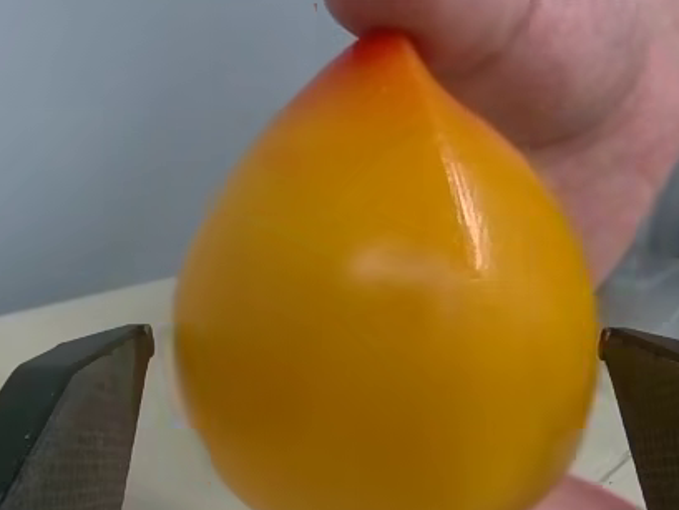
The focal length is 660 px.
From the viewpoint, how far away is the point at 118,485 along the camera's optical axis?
84mm

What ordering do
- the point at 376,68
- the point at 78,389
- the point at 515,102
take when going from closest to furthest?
the point at 78,389 < the point at 376,68 < the point at 515,102

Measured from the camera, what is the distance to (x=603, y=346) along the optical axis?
0.098 m

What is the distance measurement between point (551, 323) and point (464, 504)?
2.7 cm

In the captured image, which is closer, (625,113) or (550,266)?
(550,266)

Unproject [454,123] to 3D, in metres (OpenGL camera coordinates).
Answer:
(0.016, 0.018, -0.093)

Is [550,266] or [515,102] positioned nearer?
[550,266]

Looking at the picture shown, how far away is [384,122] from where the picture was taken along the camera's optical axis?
0.301 feet

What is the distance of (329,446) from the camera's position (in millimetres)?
85

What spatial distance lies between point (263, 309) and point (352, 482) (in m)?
0.026

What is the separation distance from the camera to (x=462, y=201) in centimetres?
8.5

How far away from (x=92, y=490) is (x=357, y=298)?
39 mm

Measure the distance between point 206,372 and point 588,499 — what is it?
293mm

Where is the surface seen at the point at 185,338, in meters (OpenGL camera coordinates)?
(-0.023, -0.013, -0.098)

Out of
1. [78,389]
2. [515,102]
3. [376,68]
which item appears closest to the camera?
[78,389]

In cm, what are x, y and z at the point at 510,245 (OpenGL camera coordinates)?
(2.2, 0.1, -8.7)

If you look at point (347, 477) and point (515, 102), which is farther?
point (515, 102)

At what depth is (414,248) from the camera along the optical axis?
8.3 centimetres

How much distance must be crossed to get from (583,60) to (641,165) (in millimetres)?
36

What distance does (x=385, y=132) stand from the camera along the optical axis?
91 millimetres

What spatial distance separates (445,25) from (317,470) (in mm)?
82

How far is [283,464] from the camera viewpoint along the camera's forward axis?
0.088 meters

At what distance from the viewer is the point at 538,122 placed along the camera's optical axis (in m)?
0.154
